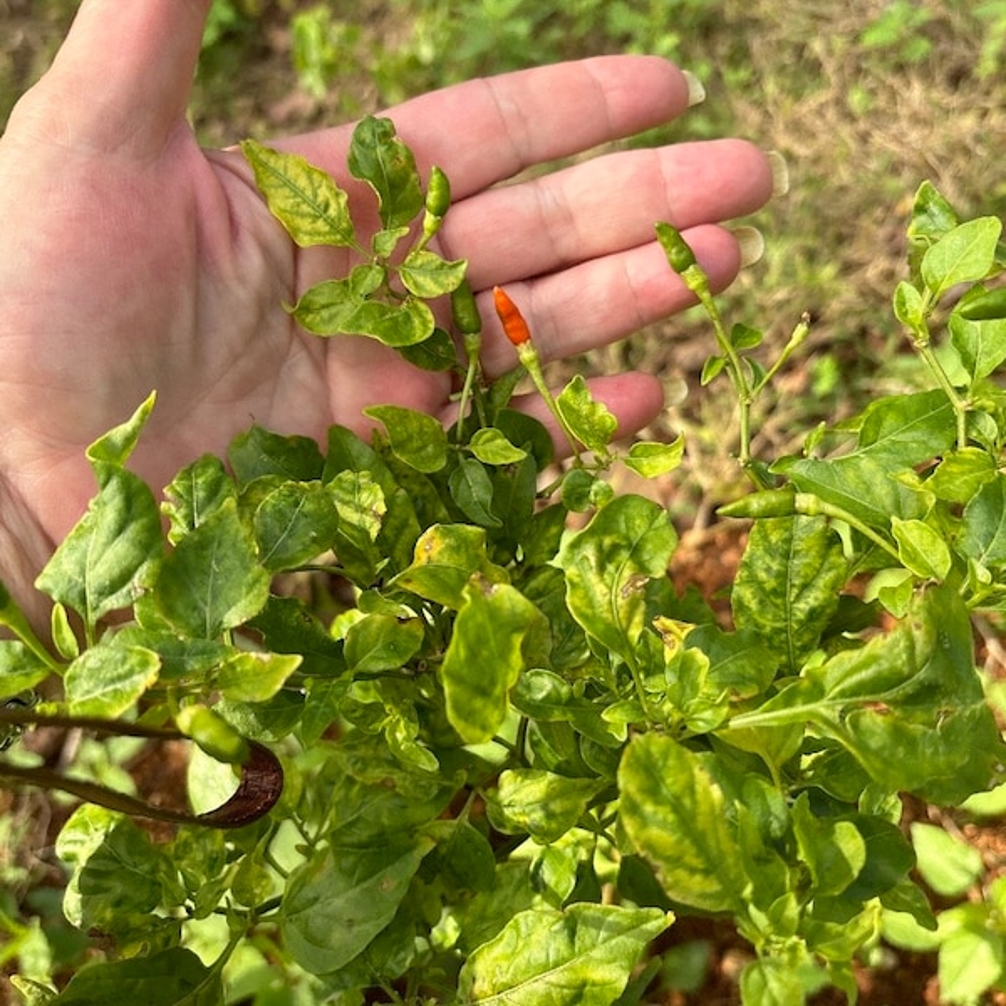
**Question:** the green leaf at column 902, row 705 how wide
**Answer:** roughly 0.031 m

**Question:** Which lies at the greater depth: the plant stem at column 547, row 394 or the green leaf at column 902, row 705?
**Answer:** the plant stem

**Question:** How much is the width of the plant stem at column 547, row 394?
**Answer:** roughly 0.002 m

**Question:** Hey, how wide's the leaf stem at column 943, row 383?
**Answer:** roughly 0.002 m

**Question:** How long is the leaf stem at column 943, row 383 in actual size?
**Answer:** roughly 0.023 m

**Question:** What is the real-world size of the plant stem at column 547, row 394 at its longest?
**Answer:** roughly 0.028 m

**Question:** What does the small green chili pepper at column 762, row 505 measure lengthwise?
**Answer:** roughly 0.014 m

**Question:** From the camera, how far is the small green chili pepper at column 762, row 505?
**Answer:** roughly 0.296 m

